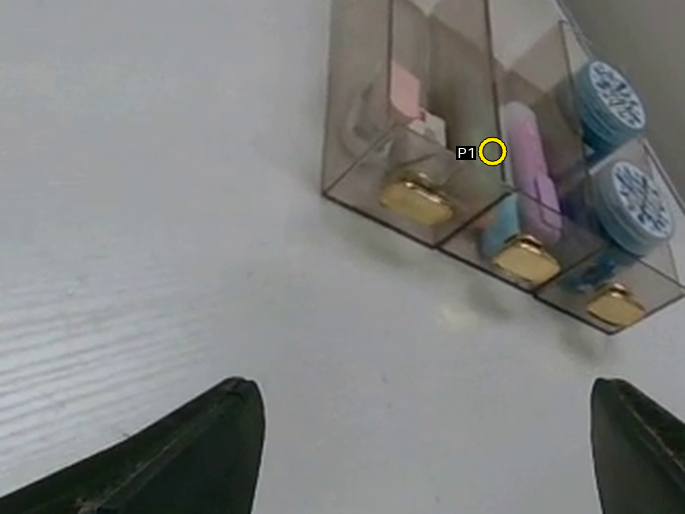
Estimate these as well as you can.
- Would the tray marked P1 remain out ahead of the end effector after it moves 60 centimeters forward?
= no
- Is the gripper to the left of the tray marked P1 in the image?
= yes
